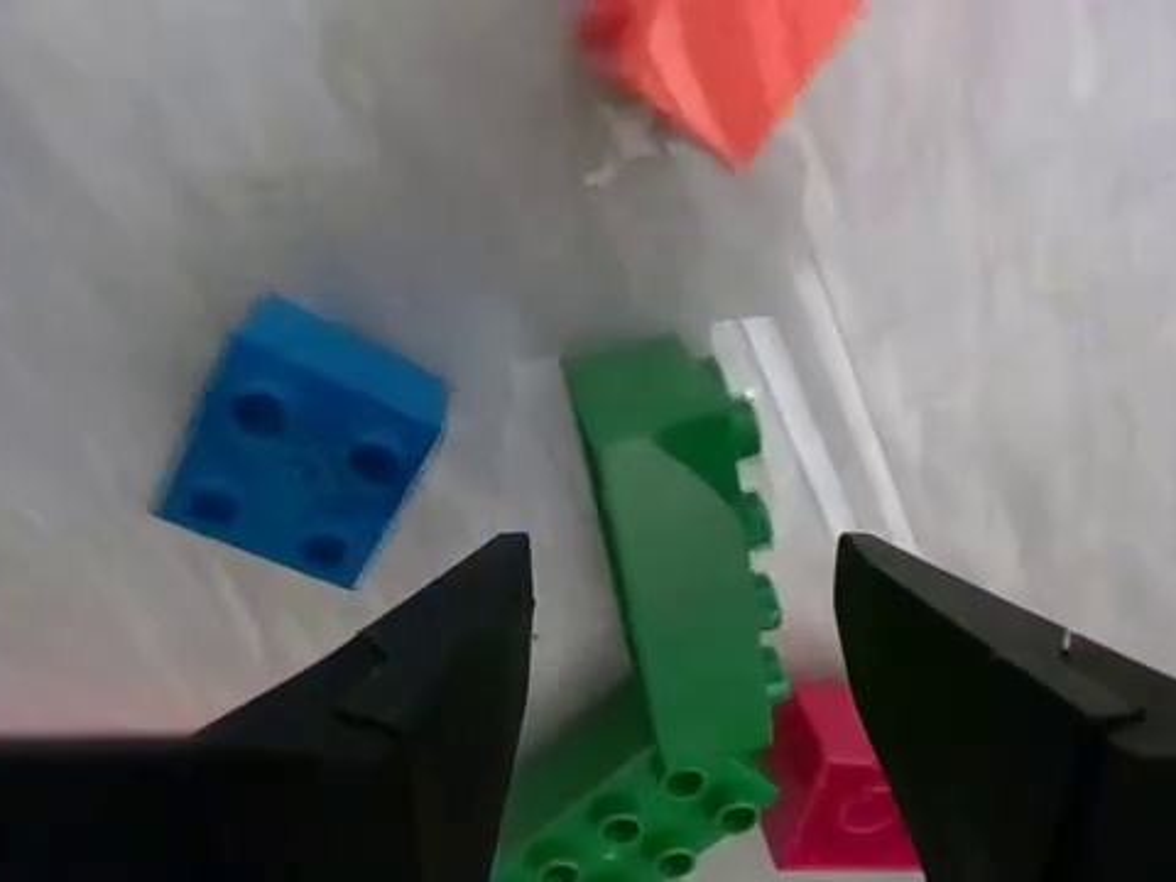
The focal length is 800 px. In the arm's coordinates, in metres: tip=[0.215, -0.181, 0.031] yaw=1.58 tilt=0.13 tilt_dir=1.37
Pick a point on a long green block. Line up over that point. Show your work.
Long green block: pixel (670, 576)
Spot straight below the gripper: (665, 552)
Offset right in the picture: about 0.001 m
Offset up in the picture: about -0.004 m
Picture right, in the arm's axes = (cos(yaw), sin(yaw)) = (cos(1.58), sin(1.58)) = (-0.009, 1.000)
Picture up, in the arm's axes = (-sin(yaw), cos(yaw)) = (-1.000, -0.009)
Move = offset right * picture right + offset up * picture up = 0.001 * (-0.009, 1.000) + (-0.004) * (-1.000, -0.009) = (0.004, 0.001) m
Goal = tip + move = (0.215, -0.181) + (0.004, 0.001) = (0.219, -0.180) m
Length of the move = sqrt(0.004^2 + 0.001^2) = 0.004 m
Lined up before moving (within 0.02 m)? 0.004 < 0.02, so yes
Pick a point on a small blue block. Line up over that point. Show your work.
Small blue block: pixel (300, 439)
Spot straight below the gripper: (665, 552)
Offset right in the picture: about -0.052 m
Offset up in the picture: about 0.015 m
Picture right, in the arm's axes = (cos(yaw), sin(yaw)) = (cos(1.58), sin(1.58)) = (-0.009, 1.000)
Picture up, in the arm's axes = (-sin(yaw), cos(yaw)) = (-1.000, -0.009)
Move = offset right * picture right + offset up * picture up = -0.052 * (-0.009, 1.000) + 0.015 * (-1.000, -0.009) = (-0.015, -0.052) m
Goal = tip + move = (0.215, -0.181) + (-0.015, -0.052) = (0.200, -0.233) m
Length of the move = sqrt((-0.015)^2 + (-0.052)^2) = 0.054 m
Lined up before moving (within 0.02 m)? 0.054 >= 0.02, so no
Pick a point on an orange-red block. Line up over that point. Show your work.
Orange-red block: pixel (709, 60)
Spot straight below the gripper: (665, 552)
Offset right in the picture: about 0.003 m
Offset up in the picture: about 0.065 m
Picture right, in the arm's axes = (cos(yaw), sin(yaw)) = (cos(1.58), sin(1.58)) = (-0.009, 1.000)
Picture up, in the arm's axes = (-sin(yaw), cos(yaw)) = (-1.000, -0.009)
Move = offset right * picture right + offset up * picture up = 0.003 * (-0.009, 1.000) + 0.065 * (-1.000, -0.009) = (-0.065, 0.002) m
Goal = tip + move = (0.215, -0.181) + (-0.065, 0.002) = (0.150, -0.179) m
Length of the move = sqrt((-0.065)^2 + 0.002^2) = 0.065 m
Lined up before moving (within 0.02 m)? 0.065 >= 0.02, so no
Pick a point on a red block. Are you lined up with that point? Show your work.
Red block: pixel (824, 782)
Spot straight below the gripper: (665, 552)
Offset right in the picture: about 0.037 m
Offset up in the picture: about -0.062 m
Picture right, in the arm's axes = (cos(yaw), sin(yaw)) = (cos(1.58), sin(1.58)) = (-0.009, 1.000)
Picture up, in the arm's axes = (-sin(yaw), cos(yaw)) = (-1.000, -0.009)
Move = offset right * picture right + offset up * picture up = 0.037 * (-0.009, 1.000) + (-0.062) * (-1.000, -0.009) = (0.062, 0.038) m
Goal = tip + move = (0.215, -0.181) + (0.062, 0.038) = (0.277, -0.143) m
Length of the move = sqrt(0.062^2 + 0.038^2) = 0.073 m
Lined up (within 0.02 m)? 0.073 >= 0.02, so no
